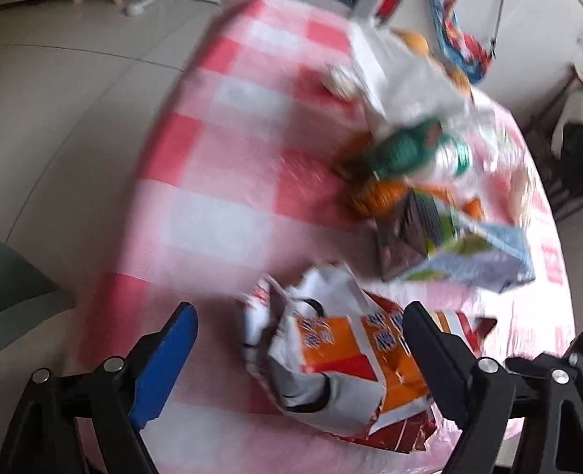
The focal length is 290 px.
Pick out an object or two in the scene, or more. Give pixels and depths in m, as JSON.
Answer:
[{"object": "green-labelled bottle", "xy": [417, 153], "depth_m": 0.139}, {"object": "white plastic bag", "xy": [399, 68], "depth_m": 0.117}]

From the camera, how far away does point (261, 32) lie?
0.250 metres

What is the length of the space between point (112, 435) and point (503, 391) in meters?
0.096

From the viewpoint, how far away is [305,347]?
0.346 feet

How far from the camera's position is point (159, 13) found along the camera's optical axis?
866 mm

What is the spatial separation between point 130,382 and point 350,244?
14.1 cm

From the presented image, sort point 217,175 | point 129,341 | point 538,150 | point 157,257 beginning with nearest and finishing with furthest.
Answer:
1. point 129,341
2. point 157,257
3. point 217,175
4. point 538,150

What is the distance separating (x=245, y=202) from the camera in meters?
0.165

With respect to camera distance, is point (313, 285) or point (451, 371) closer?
point (451, 371)

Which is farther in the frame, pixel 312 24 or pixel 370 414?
pixel 312 24

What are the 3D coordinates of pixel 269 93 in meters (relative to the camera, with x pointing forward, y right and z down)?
(0.209, -0.018, -0.114)

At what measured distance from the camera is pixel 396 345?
0.116 meters

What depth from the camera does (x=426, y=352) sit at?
0.087 meters

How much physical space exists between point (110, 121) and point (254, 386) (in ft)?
2.613

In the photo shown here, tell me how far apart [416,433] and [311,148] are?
189mm

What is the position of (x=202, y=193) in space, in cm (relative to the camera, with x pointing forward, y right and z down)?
(15.8, -5.1, -2.4)

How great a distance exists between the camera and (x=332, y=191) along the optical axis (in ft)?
0.611

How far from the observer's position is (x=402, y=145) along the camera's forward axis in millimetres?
140
